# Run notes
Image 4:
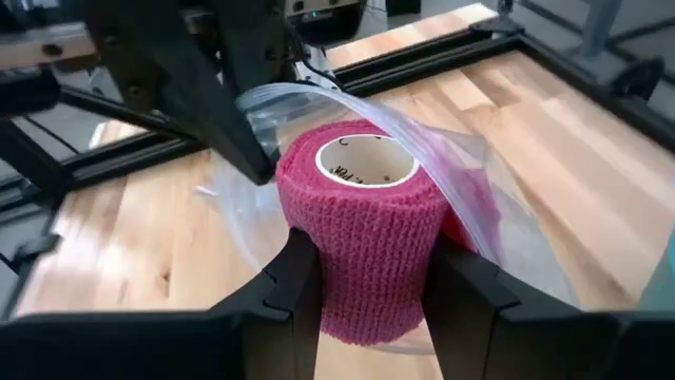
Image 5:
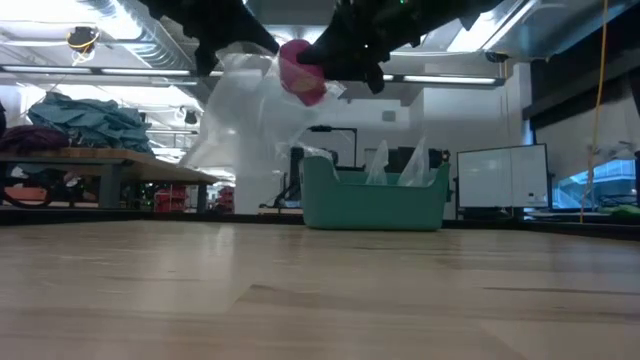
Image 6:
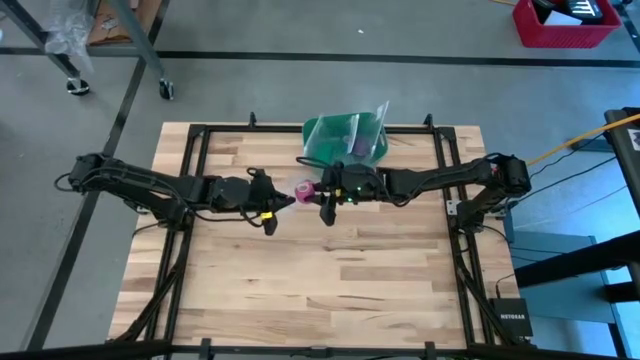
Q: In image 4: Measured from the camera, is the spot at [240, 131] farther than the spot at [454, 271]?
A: yes
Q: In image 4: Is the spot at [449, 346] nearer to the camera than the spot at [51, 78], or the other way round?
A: the spot at [449, 346]
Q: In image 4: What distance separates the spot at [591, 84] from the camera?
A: about 412 mm
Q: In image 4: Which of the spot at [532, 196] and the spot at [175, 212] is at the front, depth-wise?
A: the spot at [532, 196]
